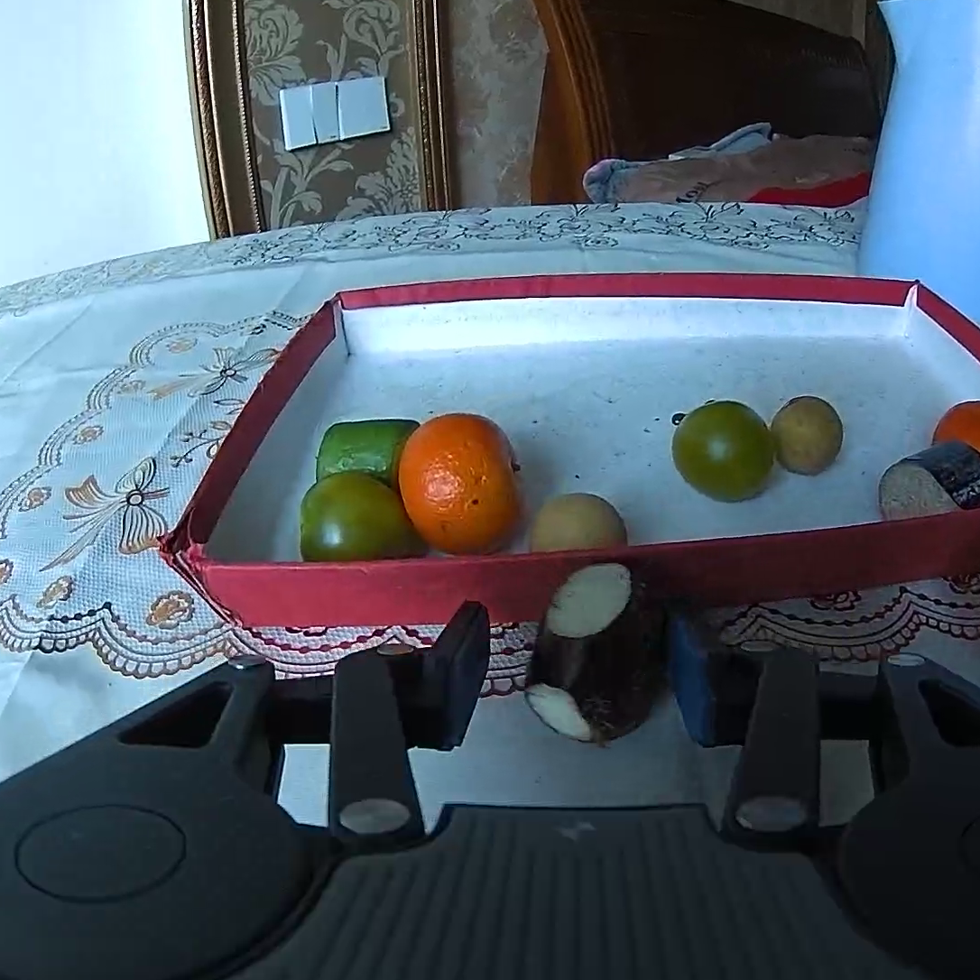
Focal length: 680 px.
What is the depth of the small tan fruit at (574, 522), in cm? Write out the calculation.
True span ~ 2.5 cm
Edges: (532, 523), (622, 522)
Span in the image = sqrt((622 - 532)**2 + (523 - 522)**2) = 90 px
Depth = focal length * true span / span in the image = 680 * 2.5 / 90 = 18.9 cm
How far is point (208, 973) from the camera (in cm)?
3.5
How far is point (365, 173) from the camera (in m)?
0.928
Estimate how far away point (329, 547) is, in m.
0.181
